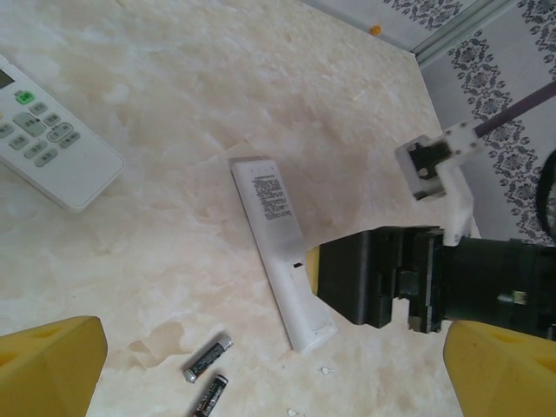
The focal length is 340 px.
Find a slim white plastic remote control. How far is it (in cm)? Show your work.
Location: (274, 226)
Opposite edges: (252, 161), (317, 346)
Size in pixels = √((317 - 252)² + (346 - 161)²) = 196 px
Actual size ≈ 18.2 cm
Distance = focal length · actual size / size in pixels = 340 · 18.2 / 196 = 31.6 cm
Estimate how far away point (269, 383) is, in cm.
28.2
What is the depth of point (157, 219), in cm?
27.2
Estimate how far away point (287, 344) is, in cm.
30.5
